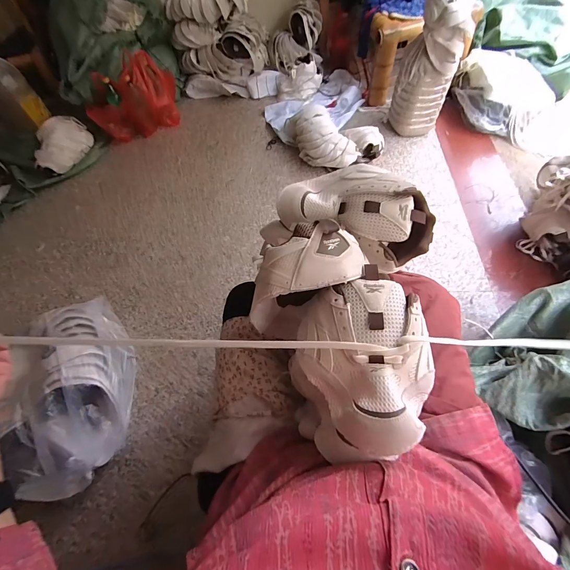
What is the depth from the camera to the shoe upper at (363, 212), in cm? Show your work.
Opposite edges: (286, 186), (427, 252)
Real size across the view ≈ 21.8 cm
Size in the image = √((427 - 286)² + (252 - 186)²) = 156 px
Focal length ≈ 300 px
Depth = focal length × real size / size in the image = 300 × 21.8 / 156 = 41.9 cm
